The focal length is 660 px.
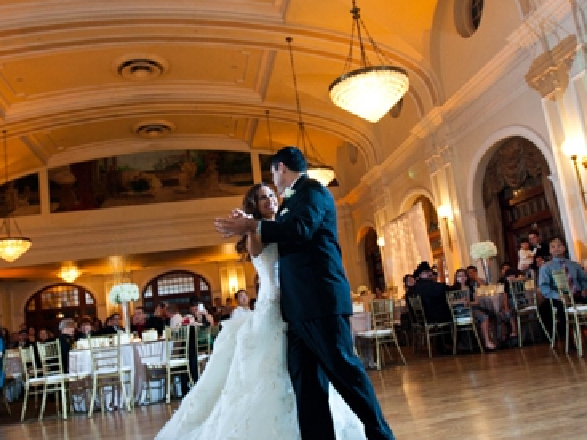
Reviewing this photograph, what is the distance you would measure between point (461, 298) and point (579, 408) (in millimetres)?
5596

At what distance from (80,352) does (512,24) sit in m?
6.89

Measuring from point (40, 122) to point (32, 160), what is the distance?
10.7 ft

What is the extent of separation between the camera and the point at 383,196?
15.6m

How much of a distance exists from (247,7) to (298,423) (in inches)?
328

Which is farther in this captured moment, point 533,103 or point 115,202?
point 115,202

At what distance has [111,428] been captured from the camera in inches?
210

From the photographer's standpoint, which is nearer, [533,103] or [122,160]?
[533,103]

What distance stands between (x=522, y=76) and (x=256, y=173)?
32.6ft

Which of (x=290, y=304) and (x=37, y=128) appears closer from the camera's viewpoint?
(x=290, y=304)

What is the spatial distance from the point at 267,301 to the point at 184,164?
15209mm

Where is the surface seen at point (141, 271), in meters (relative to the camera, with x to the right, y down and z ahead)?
(-4.93, 1.65, 21.06)

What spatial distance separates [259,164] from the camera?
1817cm

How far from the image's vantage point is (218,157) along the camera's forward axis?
59.0ft

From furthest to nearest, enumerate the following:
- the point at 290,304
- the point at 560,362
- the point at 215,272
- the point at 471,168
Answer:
the point at 215,272 > the point at 471,168 > the point at 560,362 > the point at 290,304

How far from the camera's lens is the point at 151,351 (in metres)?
7.63

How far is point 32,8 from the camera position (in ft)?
30.5

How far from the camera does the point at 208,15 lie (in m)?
9.97

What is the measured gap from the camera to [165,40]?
10.7 metres

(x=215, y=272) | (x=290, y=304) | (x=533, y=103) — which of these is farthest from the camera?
(x=215, y=272)

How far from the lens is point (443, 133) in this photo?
38.4 ft

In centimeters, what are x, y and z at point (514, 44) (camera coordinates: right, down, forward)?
(284, -230, 879)

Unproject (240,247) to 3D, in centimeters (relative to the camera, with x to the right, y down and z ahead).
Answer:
(-24, 12, 294)
